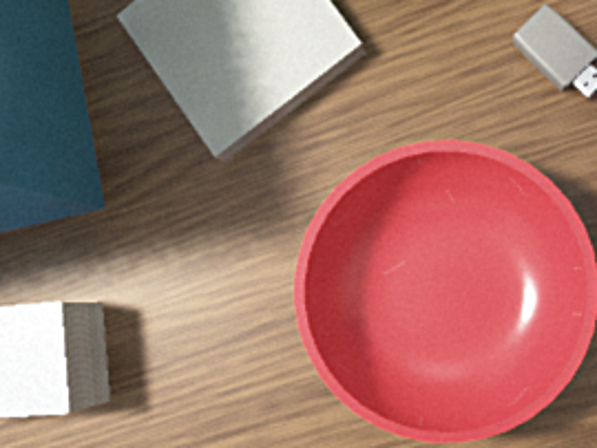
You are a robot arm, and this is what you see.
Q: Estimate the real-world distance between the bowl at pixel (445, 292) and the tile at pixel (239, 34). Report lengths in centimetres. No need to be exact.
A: Somewhere around 11 cm.
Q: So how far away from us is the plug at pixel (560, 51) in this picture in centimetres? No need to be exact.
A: 18 cm.
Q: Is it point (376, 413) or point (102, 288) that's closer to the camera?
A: I'd say point (376, 413).
